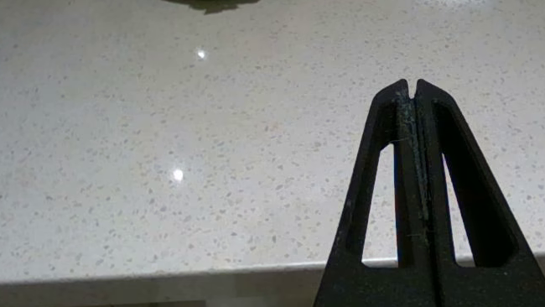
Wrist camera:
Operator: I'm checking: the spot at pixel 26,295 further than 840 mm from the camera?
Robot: no
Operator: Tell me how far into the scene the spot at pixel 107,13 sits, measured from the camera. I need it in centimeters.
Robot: approximately 55.0 cm
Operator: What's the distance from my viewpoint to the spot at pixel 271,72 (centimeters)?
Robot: approximately 47.5 cm
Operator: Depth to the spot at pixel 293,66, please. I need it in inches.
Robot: approximately 18.8 in
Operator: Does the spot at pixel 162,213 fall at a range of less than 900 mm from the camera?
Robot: yes
